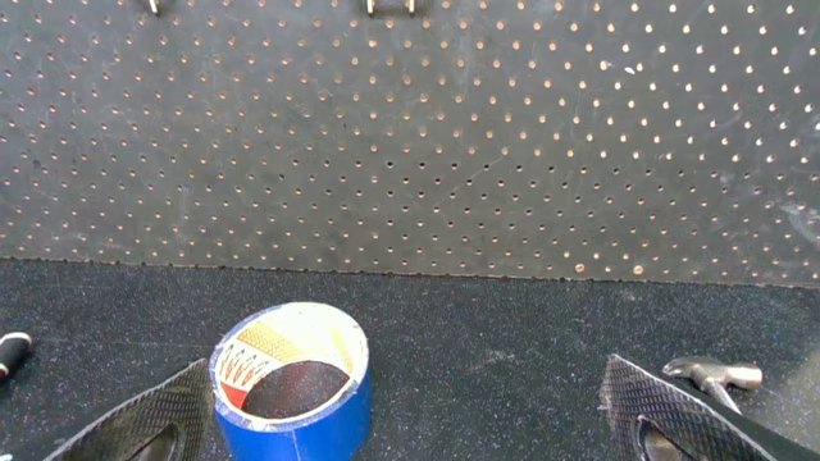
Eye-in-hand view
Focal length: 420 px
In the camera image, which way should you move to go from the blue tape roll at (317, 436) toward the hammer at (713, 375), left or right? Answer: right
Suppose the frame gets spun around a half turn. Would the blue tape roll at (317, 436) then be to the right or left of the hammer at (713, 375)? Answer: right
